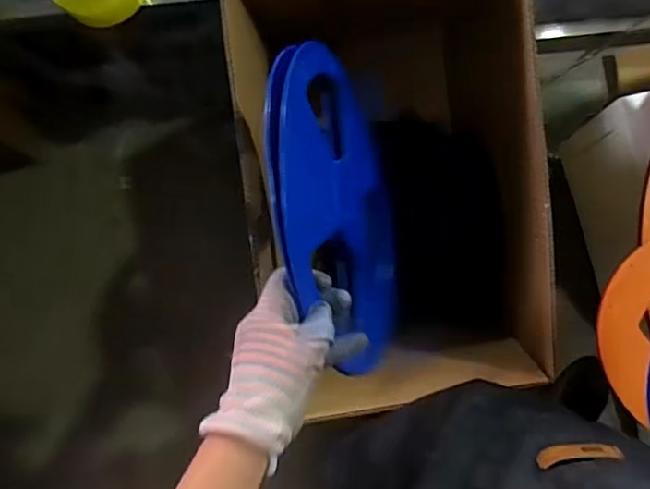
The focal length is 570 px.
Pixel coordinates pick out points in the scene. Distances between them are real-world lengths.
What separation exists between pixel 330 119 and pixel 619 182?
0.569m

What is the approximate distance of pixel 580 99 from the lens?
1.285 meters

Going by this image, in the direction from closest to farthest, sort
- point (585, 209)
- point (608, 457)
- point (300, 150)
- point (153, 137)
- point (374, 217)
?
1. point (608, 457)
2. point (300, 150)
3. point (374, 217)
4. point (585, 209)
5. point (153, 137)

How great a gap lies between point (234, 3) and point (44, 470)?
4.014ft

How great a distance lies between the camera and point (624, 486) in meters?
0.349

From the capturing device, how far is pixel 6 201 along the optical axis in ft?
4.460

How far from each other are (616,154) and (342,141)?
0.549m

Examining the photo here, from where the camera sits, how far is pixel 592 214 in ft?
3.501

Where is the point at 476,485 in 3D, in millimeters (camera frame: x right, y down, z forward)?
(108, 169, 403)

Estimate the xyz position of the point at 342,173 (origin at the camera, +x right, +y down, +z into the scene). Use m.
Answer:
(0.019, -0.072, 0.568)

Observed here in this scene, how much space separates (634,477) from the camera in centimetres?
35.5

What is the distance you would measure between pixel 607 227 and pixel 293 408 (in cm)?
82.7

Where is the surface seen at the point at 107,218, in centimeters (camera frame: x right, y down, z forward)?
(-49.0, -6.2, 135.4)

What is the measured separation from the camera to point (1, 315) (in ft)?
4.539

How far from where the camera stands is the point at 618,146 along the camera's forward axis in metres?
0.885

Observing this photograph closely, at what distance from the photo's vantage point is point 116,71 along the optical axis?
1.185 metres

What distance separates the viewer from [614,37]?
1194 mm

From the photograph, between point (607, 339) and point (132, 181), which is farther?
point (132, 181)

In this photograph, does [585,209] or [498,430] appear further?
[585,209]

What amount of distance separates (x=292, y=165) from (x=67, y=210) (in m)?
1.064

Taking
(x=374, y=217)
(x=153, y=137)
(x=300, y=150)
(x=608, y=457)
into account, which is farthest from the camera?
(x=153, y=137)

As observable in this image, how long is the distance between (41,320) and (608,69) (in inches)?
55.61

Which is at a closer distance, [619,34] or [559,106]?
[619,34]
